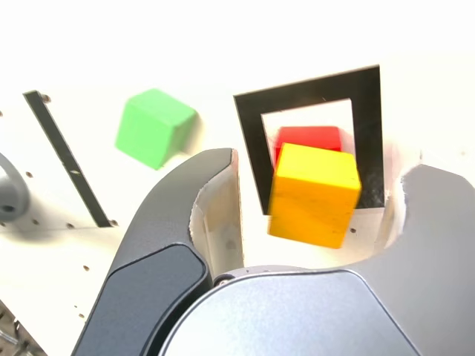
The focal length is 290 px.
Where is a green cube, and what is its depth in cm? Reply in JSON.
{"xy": [154, 126], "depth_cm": 19.3}
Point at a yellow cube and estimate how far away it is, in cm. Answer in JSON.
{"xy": [313, 194], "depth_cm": 14.4}
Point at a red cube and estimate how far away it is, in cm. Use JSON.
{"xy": [308, 136], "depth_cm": 19.1}
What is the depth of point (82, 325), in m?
0.440
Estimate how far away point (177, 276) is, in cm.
6.6
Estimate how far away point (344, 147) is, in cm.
20.9
